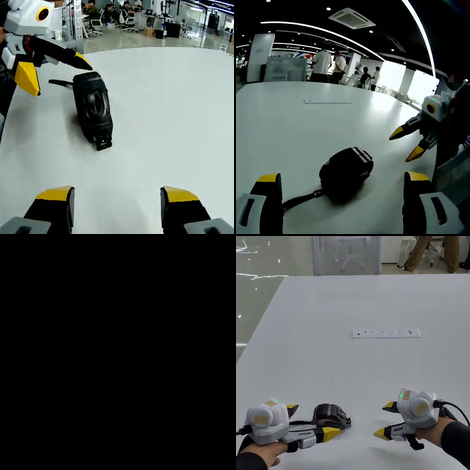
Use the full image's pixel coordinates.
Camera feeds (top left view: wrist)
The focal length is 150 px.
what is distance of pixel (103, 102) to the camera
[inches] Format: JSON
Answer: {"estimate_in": 8}
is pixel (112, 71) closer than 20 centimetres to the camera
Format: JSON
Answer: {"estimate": false}
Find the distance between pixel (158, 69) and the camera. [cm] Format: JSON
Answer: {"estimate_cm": 44}
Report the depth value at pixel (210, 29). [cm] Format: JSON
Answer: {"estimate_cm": 448}
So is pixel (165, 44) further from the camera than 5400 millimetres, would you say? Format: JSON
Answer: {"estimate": false}
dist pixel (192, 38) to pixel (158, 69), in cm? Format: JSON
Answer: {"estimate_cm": 501}
